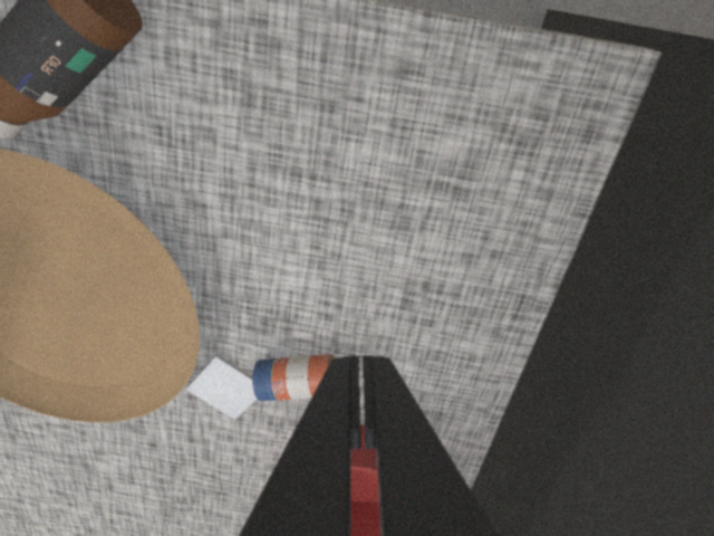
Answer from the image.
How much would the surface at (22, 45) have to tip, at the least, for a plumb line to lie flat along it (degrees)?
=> 83°
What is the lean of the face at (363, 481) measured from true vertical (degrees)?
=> 90°
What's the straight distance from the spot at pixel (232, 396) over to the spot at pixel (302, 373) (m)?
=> 0.090 meters
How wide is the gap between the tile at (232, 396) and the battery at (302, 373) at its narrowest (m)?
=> 0.008 meters
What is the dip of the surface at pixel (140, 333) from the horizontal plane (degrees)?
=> 0°
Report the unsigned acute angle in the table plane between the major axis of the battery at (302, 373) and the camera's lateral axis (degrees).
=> 10°
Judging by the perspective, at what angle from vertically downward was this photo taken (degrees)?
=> 31°
